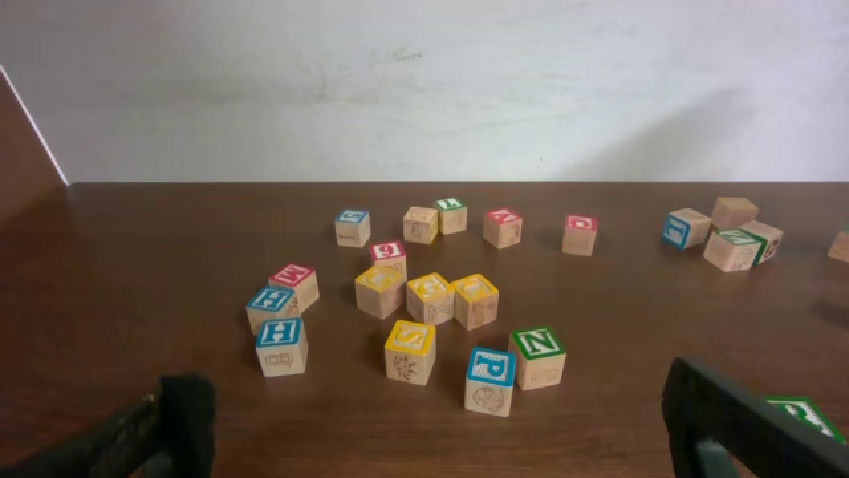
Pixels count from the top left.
(1) Reading across the image the way English is read, which one comes earlier, the blue-faced cube seen at (281, 337) or the stray cube seen at (491, 376)?
Solution: the blue-faced cube
(2) If the robot turned its wrist camera as little as possible so that the blue-faced cube seen at (281, 337) ended up dead centre, would it turn right or left?
Solution: left
